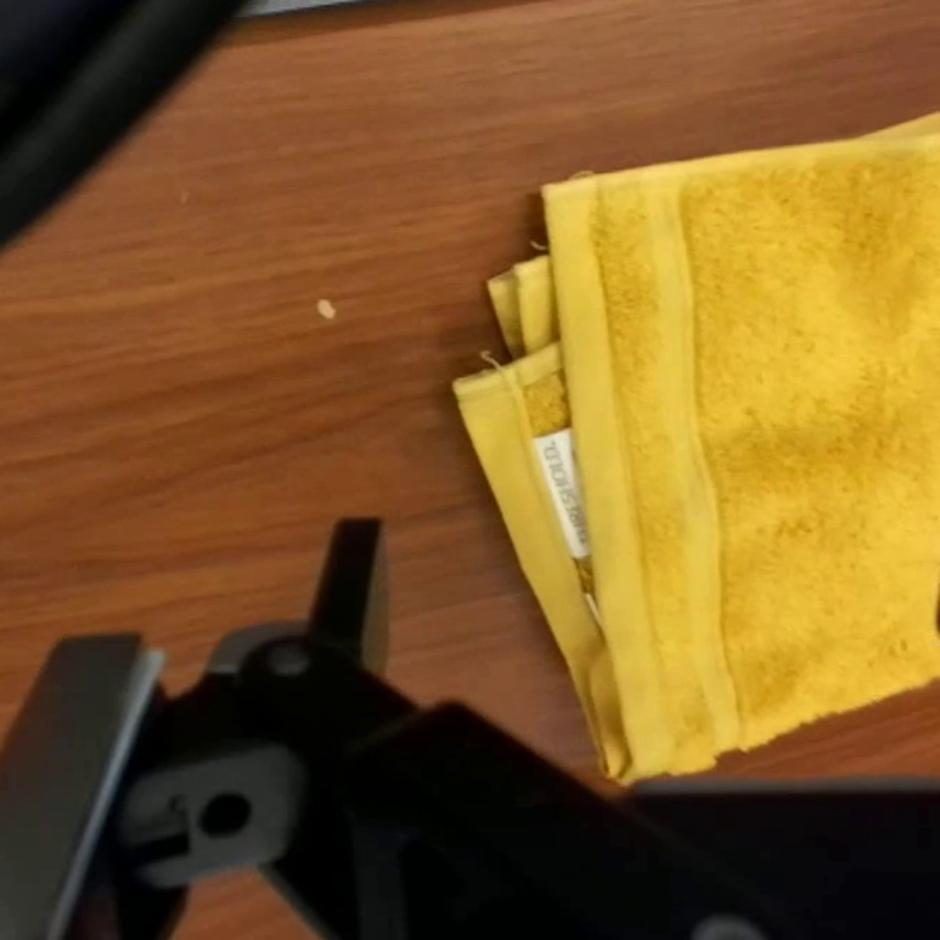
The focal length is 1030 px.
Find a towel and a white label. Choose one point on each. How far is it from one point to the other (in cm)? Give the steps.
Towel: at (780, 386), depth ≈ 33.1 cm
White label: at (555, 449), depth ≈ 32.1 cm
Gap across the image ≈ 7.5 cm
Depth gap = 33.1 - 32.1 = 1.0 cm
Distance = √(gap across the image² + depth gap²) = √(7.5² + 1.0²) = 7.6 cm
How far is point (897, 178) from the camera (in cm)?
32.0
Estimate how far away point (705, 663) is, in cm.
34.5
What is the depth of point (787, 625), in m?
0.352
